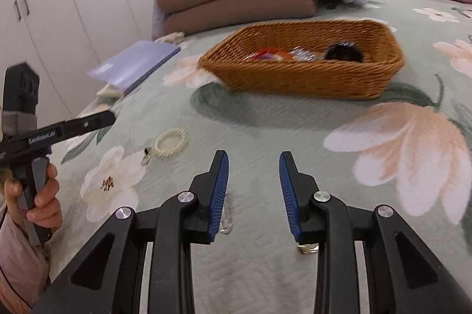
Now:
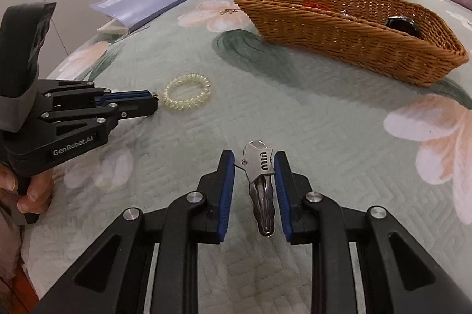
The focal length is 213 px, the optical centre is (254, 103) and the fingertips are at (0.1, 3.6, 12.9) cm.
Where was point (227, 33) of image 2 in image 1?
[202, 87]
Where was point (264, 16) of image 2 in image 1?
[222, 73]
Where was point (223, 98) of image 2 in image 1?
[197, 143]
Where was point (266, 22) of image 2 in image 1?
[225, 76]
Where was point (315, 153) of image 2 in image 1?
[264, 175]
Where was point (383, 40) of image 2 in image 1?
[316, 72]
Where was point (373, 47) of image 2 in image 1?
[313, 79]
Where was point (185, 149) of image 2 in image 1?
[173, 185]
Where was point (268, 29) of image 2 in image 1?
[230, 81]
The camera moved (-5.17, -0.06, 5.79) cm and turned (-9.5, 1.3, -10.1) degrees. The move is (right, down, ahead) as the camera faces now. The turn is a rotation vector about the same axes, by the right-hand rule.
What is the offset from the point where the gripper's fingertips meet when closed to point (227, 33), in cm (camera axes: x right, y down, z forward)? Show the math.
Same point in image 1: (202, 87)
Lens distortion: small
Corrected for the turn = (202, 87) rotated by (9.5, -1.3, 10.1) degrees = (202, 41)
Parallax in x = 202 - 227 = -25 px
Pixels from centre = 202 - 254 = -52 px
Depth = (focal length * move right - pixels from centre * move ahead) / parallax = (213 * (-5.17) - (-52) * 5.79) / (-25) = (-1101.21 - (-301.08)) / (-25) = -800.13 / (-25) = 32.0 cm
Right of the camera ≈ -4.3 cm
Down from the camera ≈ -11.0 cm
From the fingertips = (right, down, depth) - fingertips = (-4.3, -11.0, 32.0) - (0.1, 3.6, 12.9) = (-4.4, -14.6, 19.1) cm
Between the fingers? no
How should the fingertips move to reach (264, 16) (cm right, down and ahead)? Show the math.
Same point in image 1: (222, 73)
Lens distortion: small
Corrected for the turn = (222, 73) rotated by (9.5, -1.3, 10.1) degrees = (225, 30)
Parallax in x = 225 - 264 = -39 px
Pixels from centre = 225 - 254 = -29 px
Depth = (focal length * move right - pixels from centre * move ahead) / parallax = (213 * (-5.17) - (-29) * 5.79) / (-39) = (-1101.21 - (-167.91)) / (-39) = -933.3 / (-39) = 23.9 cm
Right of the camera ≈ 1.2 cm
Down from the camera ≈ -10.3 cm
From the fingertips = (right, down, depth) - fingertips = (1.2, -10.3, 23.9) - (0.1, 3.6, 12.9) = (1.1, -13.9, 11.0) cm
Between the fingers? no
